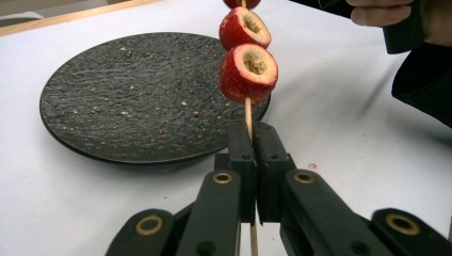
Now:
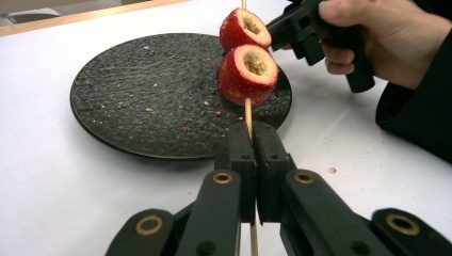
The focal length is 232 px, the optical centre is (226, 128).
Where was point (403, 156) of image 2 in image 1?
[384, 148]
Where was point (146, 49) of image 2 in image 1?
[123, 50]
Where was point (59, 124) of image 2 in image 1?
[31, 132]
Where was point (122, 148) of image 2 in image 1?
[92, 155]
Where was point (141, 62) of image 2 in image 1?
[117, 64]
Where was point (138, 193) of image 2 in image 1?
[112, 200]
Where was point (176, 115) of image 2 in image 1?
[153, 117]
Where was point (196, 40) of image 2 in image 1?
[175, 38]
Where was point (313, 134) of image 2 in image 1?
[294, 130]
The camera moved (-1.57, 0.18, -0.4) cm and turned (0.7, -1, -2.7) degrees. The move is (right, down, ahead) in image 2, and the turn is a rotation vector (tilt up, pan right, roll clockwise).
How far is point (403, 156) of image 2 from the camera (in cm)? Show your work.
Same point in image 1: (384, 148)
Lens distortion: small
With the camera's turn undone = (384, 148) rotated by (-0.7, 1, 2.7) degrees = (389, 159)
Shift in x = 389 - 403 = -14 px
Pixels from centre = 389 - 226 = 163 px
Depth = (focal length × move right - pixels from centre × move ahead) / shift = (232 × (-1.57) - 163 × (-0.4)) / (-14) = (-364.24 - (-65.2)) / (-14) = -299.04 / (-14) = 21.4 cm
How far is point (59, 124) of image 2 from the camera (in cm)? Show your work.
Same point in image 1: (31, 132)
Lens distortion: small
With the camera's turn undone = (31, 132) rotated by (-0.7, 1, 2.7) degrees = (38, 126)
Shift in x = 38 - 59 = -21 px
Pixels from centre = 38 - 226 = -188 px
Depth = (focal length × move right - pixels from centre × move ahead) / shift = (232 × (-1.57) - (-188) × (-0.4)) / (-21) = (-364.24 - 75.2) / (-21) = -439.44 / (-21) = 20.9 cm
